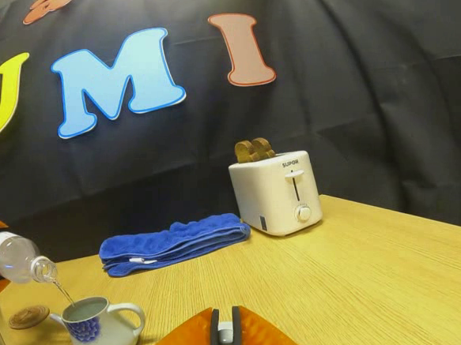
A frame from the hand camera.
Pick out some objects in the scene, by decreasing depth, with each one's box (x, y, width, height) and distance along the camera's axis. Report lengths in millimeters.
brown letter I: [208, 13, 68, 73]; 676 mm
blue letter M: [51, 28, 135, 111]; 603 mm
blue towel: [99, 213, 151, 64]; 498 mm
white toaster: [229, 151, 94, 85]; 460 mm
round wooden lid: [9, 305, 41, 24]; 291 mm

